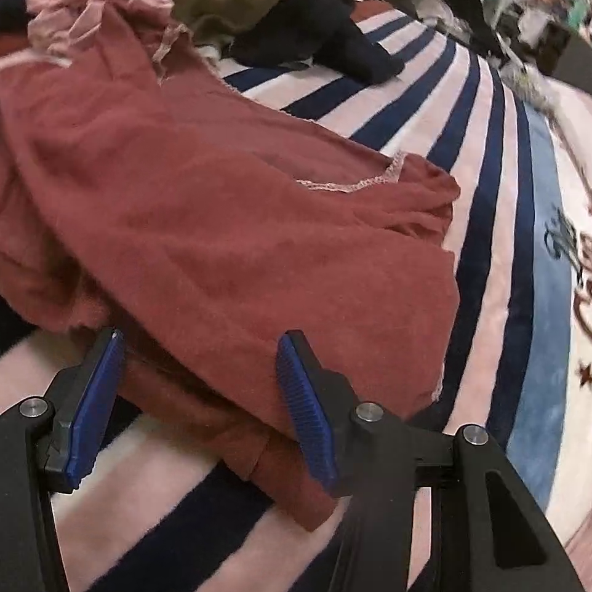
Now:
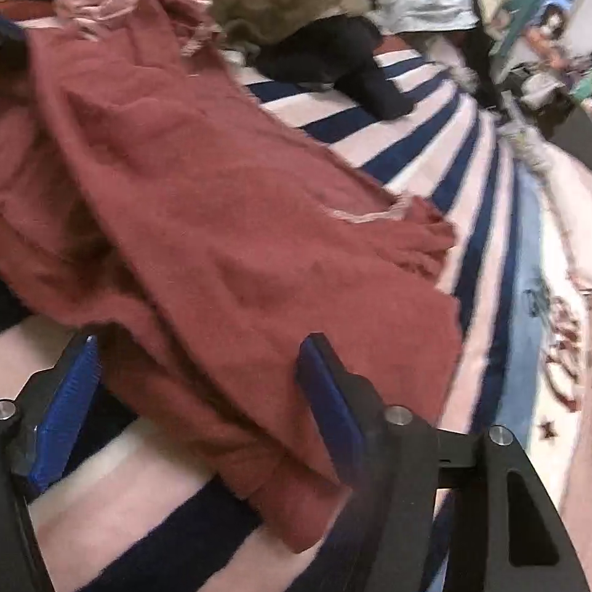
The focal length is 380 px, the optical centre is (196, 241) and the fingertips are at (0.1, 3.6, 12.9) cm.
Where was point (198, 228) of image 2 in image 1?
[160, 230]
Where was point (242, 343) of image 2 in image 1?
[216, 333]
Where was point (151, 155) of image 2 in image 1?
[109, 169]
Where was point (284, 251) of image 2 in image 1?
[255, 236]
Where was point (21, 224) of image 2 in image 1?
[10, 248]
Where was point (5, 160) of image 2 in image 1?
out of view
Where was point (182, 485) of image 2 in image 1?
[189, 472]
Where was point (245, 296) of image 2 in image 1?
[216, 287]
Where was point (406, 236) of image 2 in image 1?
[398, 197]
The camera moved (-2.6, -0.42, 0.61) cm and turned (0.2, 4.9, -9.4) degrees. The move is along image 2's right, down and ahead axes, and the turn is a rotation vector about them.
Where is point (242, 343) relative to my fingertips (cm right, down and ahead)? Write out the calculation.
Match in image 1: (216, 333)
Lens distortion: small
Without the rotation = (216, 333) rotated by (-0.2, -4.9, 9.4) degrees = (168, 334)
Parallax in x = 168 - 242 = -74 px
Pixels from centre = 168 - 196 = -28 px
Depth = (focal length * move right - pixels from centre * move ahead) / parallax = (380 * (-2.6) - (-28) * 0.61) / (-74) = (-988 - (-17.08)) / (-74) = -970.92 / (-74) = 13.1 cm
Right of the camera = (x - centre x) * depth / focal length = (242 - 196) * 13.1 / 380 = 1.6 cm
Down from the camera = (y - centre y) * depth / focal length = (343 - 241) * 13.1 / 380 = 3.5 cm
From the fingertips = (right, down, depth) - fingertips = (1.6, 3.5, 13.1) - (0.1, 3.6, 12.9) = (1.5, -0.1, 0.2) cm
Between the fingers? yes
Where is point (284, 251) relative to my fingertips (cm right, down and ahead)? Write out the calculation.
Match in image 1: (255, 236)
Lens distortion: small
Without the rotation = (255, 236) rotated by (-0.2, -4.9, 9.4) degrees = (222, 244)
Parallax in x = 222 - 284 = -62 px
Pixels from centre = 222 - 196 = 26 px
Depth = (focal length * move right - pixels from centre * move ahead) / parallax = (380 * (-2.6) - 26 * 0.61) / (-62) = (-988 - 15.86) / (-62) = -1003.86 / (-62) = 16.2 cm
Right of the camera = (x - centre x) * depth / focal length = (284 - 196) * 16.2 / 380 = 3.8 cm
Down from the camera = (y - centre y) * depth / focal length = (251 - 241) * 16.2 / 380 = 0.4 cm
From the fingertips = (right, down, depth) - fingertips = (3.8, 0.4, 16.2) - (0.1, 3.6, 12.9) = (3.7, -3.2, 3.3) cm
Between the fingers? no
